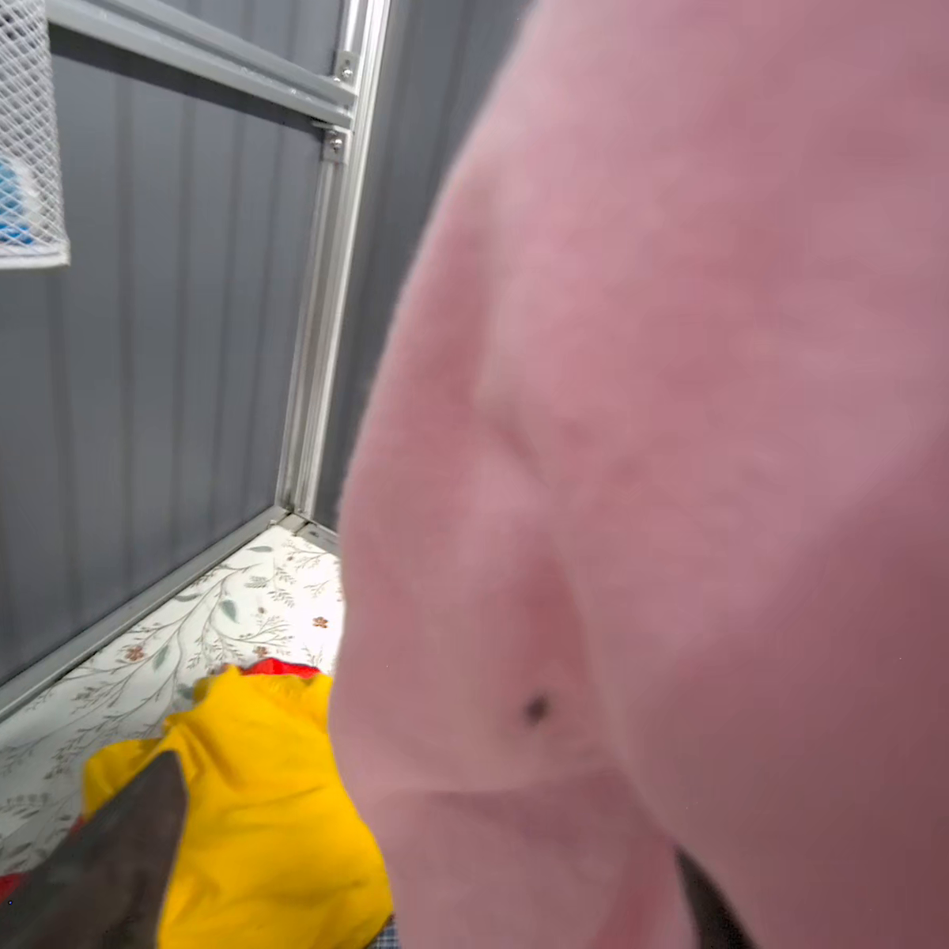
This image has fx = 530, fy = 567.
<question>how far in front of the tool tip is the cloth near (279, 878), along the approach
a) 8.2 cm
b) 17.7 cm
c) 38.5 cm</question>
<answer>a)</answer>
<question>Distance and direction, both horizontal and vertical, from the gripper's aim to the cloth near (279, 878)?
a) left 6.6 cm, then down 18.1 cm
b) left 6.6 cm, then up 18.1 cm
c) right 6.6 cm, then up 18.1 cm
d) right 6.6 cm, then down 18.1 cm</question>
<answer>a)</answer>
